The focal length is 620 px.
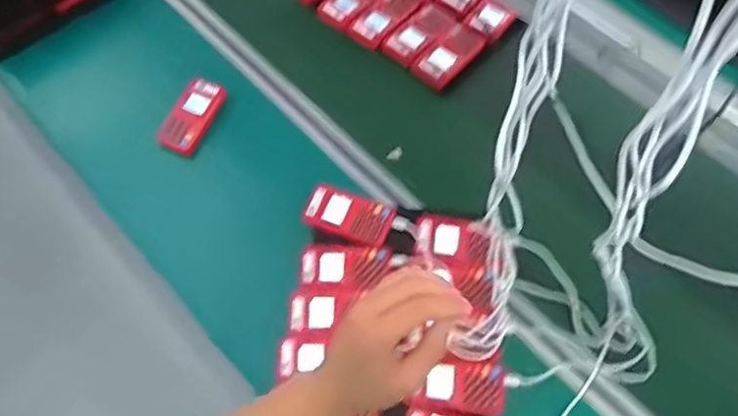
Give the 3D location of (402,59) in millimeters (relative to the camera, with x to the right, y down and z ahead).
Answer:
(53, -241, 1011)

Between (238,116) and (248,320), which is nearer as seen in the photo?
(238,116)

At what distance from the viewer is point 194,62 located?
100.4cm

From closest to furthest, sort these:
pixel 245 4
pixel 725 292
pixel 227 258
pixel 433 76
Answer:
pixel 725 292 < pixel 433 76 < pixel 227 258 < pixel 245 4

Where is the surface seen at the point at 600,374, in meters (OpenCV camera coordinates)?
(0.296, 0.213, 0.800)

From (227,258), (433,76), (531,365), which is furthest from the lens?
(227,258)

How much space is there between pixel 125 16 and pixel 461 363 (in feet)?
2.574

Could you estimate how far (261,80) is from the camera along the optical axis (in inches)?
45.20

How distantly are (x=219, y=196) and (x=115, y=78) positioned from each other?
0.270 m

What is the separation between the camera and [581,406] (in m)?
0.808

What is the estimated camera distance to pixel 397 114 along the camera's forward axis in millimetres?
1105

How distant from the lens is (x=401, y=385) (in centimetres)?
44.9

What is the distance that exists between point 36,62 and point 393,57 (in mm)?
620

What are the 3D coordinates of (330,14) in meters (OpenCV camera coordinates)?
(-0.065, -0.324, 1.036)

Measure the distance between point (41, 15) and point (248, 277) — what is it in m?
0.593

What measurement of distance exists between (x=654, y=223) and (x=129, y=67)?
0.858 metres

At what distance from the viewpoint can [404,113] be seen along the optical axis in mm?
1088

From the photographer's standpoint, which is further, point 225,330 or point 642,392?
point 225,330

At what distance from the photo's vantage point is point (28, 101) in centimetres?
105.5

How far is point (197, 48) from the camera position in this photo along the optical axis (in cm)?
99.6

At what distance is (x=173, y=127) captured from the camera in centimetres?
97.0

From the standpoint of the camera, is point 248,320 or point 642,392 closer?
point 642,392

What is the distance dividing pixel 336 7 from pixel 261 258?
19.30 inches
